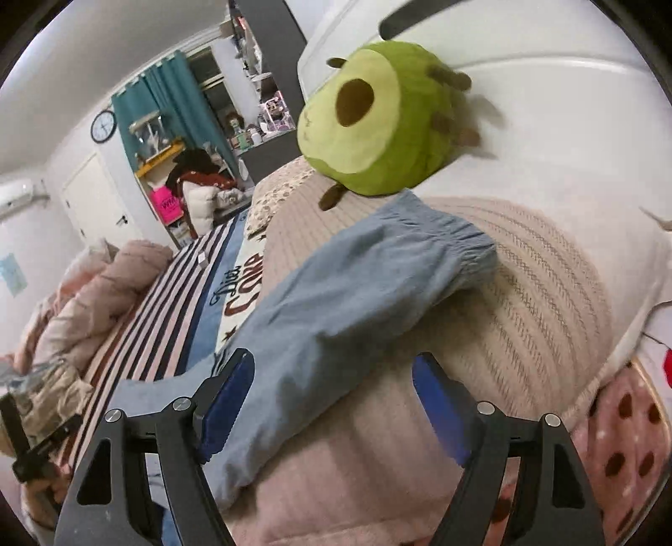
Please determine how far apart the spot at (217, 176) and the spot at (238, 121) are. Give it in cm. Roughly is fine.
About 107cm.
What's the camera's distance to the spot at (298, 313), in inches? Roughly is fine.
About 7in.
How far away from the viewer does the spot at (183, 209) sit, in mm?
About 1830mm.
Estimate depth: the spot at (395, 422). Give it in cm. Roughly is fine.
About 12cm.
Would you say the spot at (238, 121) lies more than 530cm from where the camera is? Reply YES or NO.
NO.
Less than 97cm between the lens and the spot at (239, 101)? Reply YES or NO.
NO.
